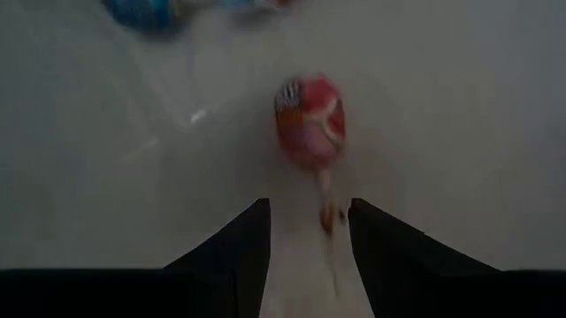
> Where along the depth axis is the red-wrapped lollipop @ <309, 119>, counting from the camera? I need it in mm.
101 mm.
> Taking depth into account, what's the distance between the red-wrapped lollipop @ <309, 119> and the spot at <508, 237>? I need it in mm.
114 mm.
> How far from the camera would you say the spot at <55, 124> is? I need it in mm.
120 mm.
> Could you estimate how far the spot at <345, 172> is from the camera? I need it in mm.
127 mm.
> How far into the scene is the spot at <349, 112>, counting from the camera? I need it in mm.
124 mm.
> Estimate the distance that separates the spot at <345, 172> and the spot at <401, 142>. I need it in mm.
28 mm.
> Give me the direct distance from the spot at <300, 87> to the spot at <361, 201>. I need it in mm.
46 mm.
